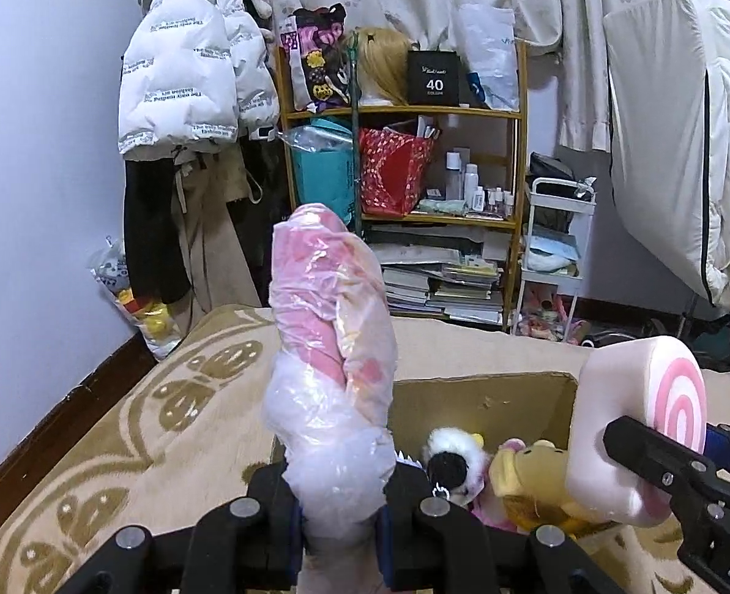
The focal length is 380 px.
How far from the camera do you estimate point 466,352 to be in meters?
0.51

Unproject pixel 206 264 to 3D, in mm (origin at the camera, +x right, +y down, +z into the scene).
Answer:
(-515, -116, 1161)

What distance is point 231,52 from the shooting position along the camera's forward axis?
808 millimetres

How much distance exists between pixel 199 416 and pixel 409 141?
0.90 metres

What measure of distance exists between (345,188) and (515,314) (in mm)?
651

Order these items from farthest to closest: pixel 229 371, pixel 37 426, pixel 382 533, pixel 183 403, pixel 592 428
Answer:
pixel 37 426
pixel 229 371
pixel 183 403
pixel 592 428
pixel 382 533

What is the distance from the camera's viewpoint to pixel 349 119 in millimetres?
1022

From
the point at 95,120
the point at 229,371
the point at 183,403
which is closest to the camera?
the point at 183,403

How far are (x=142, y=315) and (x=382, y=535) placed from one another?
127.0 cm

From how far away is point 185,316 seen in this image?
46.13 inches

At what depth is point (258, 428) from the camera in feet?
1.23

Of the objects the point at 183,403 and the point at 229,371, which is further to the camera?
the point at 229,371

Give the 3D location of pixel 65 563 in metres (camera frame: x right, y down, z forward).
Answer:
(-0.283, 0.244, 0.203)

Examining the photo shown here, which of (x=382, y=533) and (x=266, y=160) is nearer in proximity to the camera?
(x=382, y=533)

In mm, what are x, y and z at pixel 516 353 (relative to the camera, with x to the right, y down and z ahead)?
(214, 75, 499)

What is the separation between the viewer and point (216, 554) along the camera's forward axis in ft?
0.18

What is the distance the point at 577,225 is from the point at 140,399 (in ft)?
4.45

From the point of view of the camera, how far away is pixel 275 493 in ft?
0.26

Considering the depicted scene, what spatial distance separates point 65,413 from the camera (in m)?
0.92

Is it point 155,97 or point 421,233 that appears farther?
point 421,233

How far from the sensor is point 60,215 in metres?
0.87

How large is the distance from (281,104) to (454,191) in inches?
23.15

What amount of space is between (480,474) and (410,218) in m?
0.93
